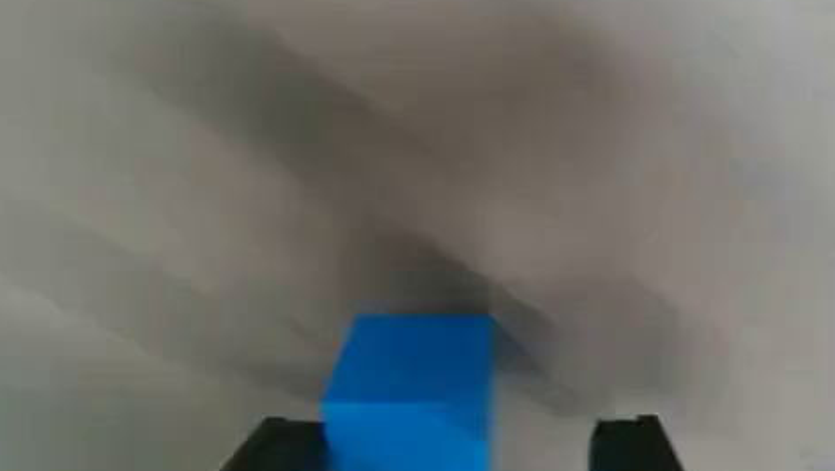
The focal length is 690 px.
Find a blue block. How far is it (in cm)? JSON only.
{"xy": [406, 404], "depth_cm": 13.3}
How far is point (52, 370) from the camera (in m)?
0.184
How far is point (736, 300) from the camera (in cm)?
17.2
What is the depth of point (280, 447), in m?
0.126
